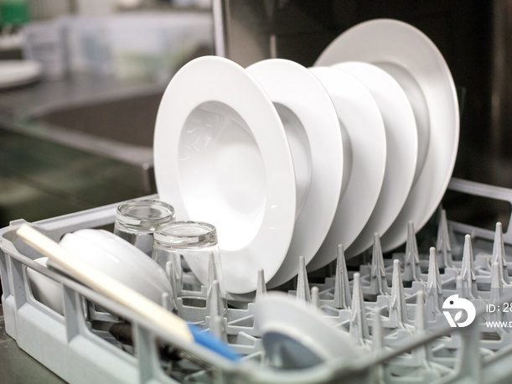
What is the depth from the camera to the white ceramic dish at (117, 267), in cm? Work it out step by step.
Opposite edges: (66, 234), (171, 294)
True span across the view: about 12.6 cm
Span in pixels = sqrt((171 - 66)^2 + (294 - 234)^2) = 121 px
Focal length: about 630 px
Distance = focal length * true span / span in pixels = 630 * 12.6 / 121 = 65.6 cm
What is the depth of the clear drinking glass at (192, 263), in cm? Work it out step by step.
Opposite edges: (187, 221), (187, 295)
True span across the view: about 8.5 cm
Span in pixels = 295 - 221 = 74 px
Distance = focal length * true span / span in pixels = 630 * 8.5 / 74 = 72.4 cm
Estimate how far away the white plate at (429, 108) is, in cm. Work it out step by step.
Opposite edges: (355, 25), (429, 220)
True span across the view: about 30.4 cm
Span in pixels = sqrt((429 - 355)^2 + (220 - 25)^2) = 209 px
Distance = focal length * true span / span in pixels = 630 * 30.4 / 209 = 91.6 cm
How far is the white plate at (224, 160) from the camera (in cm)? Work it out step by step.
Opposite edges: (166, 87), (286, 257)
True span across the view: about 27.4 cm
Span in pixels = sqrt((286 - 166)^2 + (257 - 87)^2) = 208 px
Distance = focal length * true span / span in pixels = 630 * 27.4 / 208 = 83.0 cm
